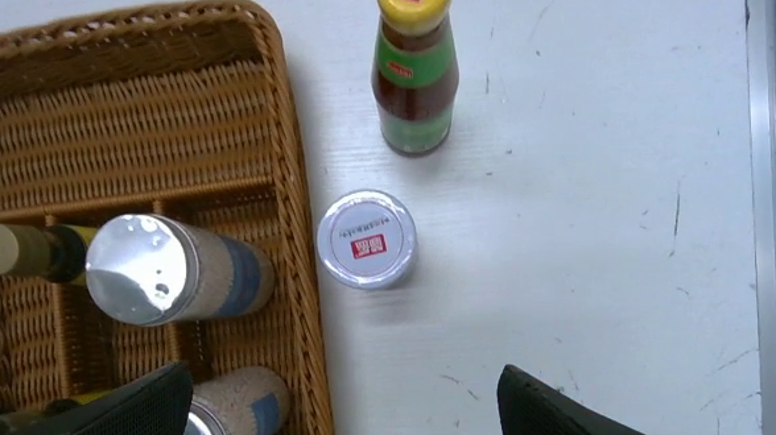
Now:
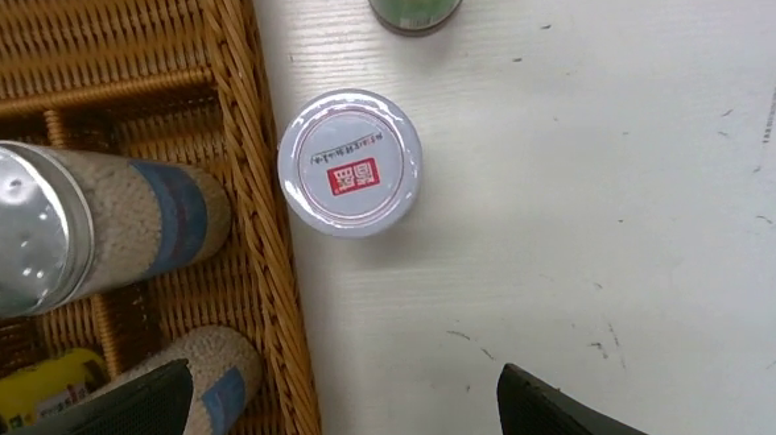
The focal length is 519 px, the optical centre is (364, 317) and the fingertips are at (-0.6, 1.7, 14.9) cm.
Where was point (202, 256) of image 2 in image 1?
[252, 308]
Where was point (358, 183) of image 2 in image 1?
[371, 251]
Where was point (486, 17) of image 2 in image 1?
[465, 145]
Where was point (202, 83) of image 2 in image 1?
[265, 185]
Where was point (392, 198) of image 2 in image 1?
[395, 261]
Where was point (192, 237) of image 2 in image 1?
[249, 290]
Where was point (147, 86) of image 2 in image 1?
[227, 186]
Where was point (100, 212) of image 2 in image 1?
[202, 261]
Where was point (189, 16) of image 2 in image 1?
[255, 141]
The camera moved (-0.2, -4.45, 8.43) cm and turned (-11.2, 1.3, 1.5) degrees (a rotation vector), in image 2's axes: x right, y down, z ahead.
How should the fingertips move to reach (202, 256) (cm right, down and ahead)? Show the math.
Same point in image 1: (252, 308)
Lens distortion: small
Without the rotation = (252, 308) rotated by (11.2, -1.3, -1.5) degrees = (235, 208)
Parallax in y = 208 - 256 = -48 px
Pixels from centre = 208 - 317 = -109 px
Depth = (focal length × move down - pixels from centre × move ahead) / parallax = (519 × (-4.45) - (-109) × 8.43) / (-48) = (-2309.55 - (-918.87)) / (-48) = -1390.68 / (-48) = 29.0 cm
Right of the camera = (x - centre x) × depth / focal length = (202 - 364) × 29.0 / 519 = -9.1 cm
Down from the camera = (y - centre y) × depth / focal length = (256 - 317) × 29.0 / 519 = -3.4 cm
Offset = (right, down, depth) - fingertips = (-9.1, -3.4, 29.0) - (-0.6, 1.7, 14.9) = (-8.5, -5.1, 14.1) cm
Between the fingers? no
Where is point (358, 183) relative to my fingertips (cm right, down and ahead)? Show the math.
Same point in image 1: (371, 251)
Lens distortion: small
Without the rotation = (371, 251) rotated by (11.2, -1.3, -1.5) degrees = (356, 144)
Parallax in y = 144 - 183 = -39 px
Pixels from centre = 144 - 317 = -173 px
Depth = (focal length × move down - pixels from centre × move ahead) / parallax = (519 × (-4.45) - (-173) × 8.43) / (-39) = (-2309.55 - (-1458.39)) / (-39) = -851.16 / (-39) = 21.8 cm
Right of the camera = (x - centre x) × depth / focal length = (358 - 364) × 21.8 / 519 = -0.3 cm
Down from the camera = (y - centre y) × depth / focal length = (183 - 317) × 21.8 / 519 = -5.6 cm
Offset = (right, down, depth) - fingertips = (-0.3, -5.6, 21.8) - (-0.6, 1.7, 14.9) = (0.3, -7.3, 6.9) cm
Between the fingers? no
